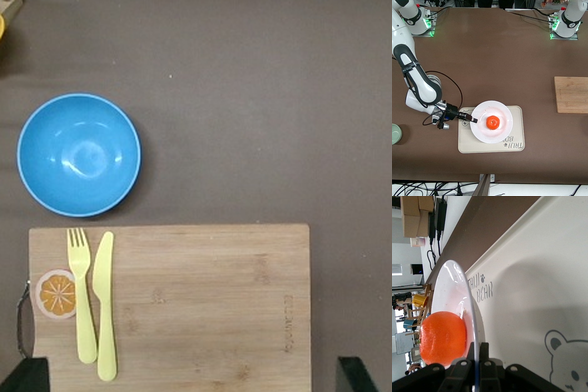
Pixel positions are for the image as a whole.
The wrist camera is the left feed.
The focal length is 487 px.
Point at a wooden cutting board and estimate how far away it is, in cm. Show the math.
Pixel: (194, 317)
Opposite edges: (35, 329), (310, 323)
Size in pixels = √((310 - 35)² + (329 - 323)²) = 275 px
True size ≈ 32.3 cm
Depth = focal length · true size / size in pixels = 487 · 32.3 / 275 = 57.2 cm
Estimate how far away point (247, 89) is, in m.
0.587
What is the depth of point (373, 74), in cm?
58.9
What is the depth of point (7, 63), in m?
0.582
